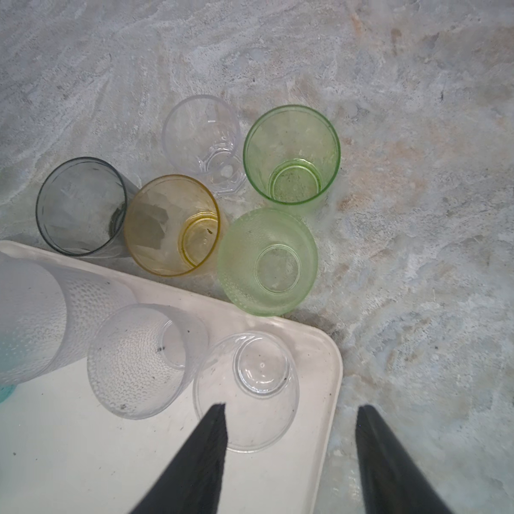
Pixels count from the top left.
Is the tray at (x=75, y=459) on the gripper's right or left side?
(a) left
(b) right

(a)

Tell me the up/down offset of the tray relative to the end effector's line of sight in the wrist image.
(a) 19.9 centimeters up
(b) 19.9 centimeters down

(b)

